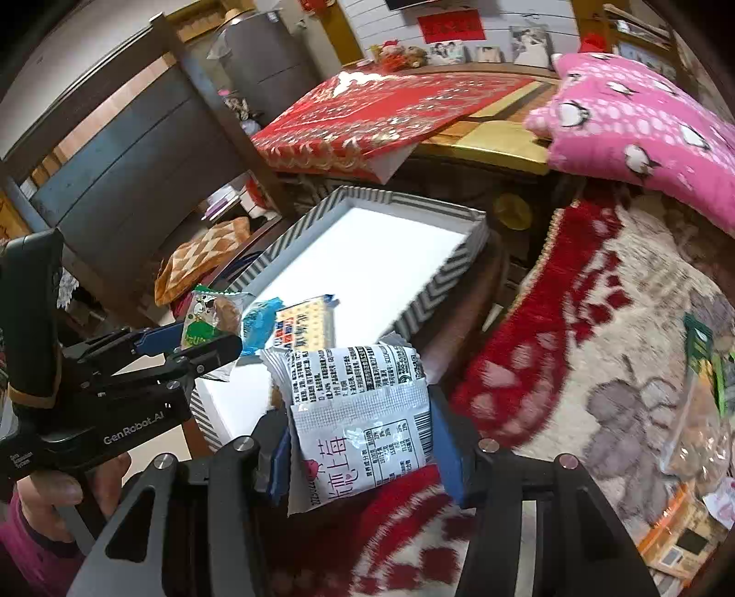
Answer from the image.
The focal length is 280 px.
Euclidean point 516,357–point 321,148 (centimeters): 68
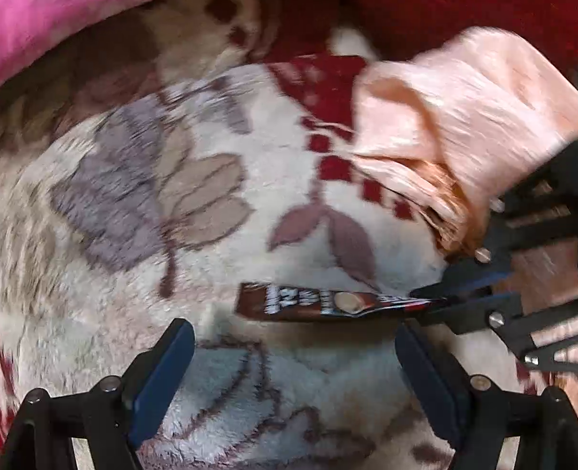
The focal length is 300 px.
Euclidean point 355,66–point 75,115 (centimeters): 27
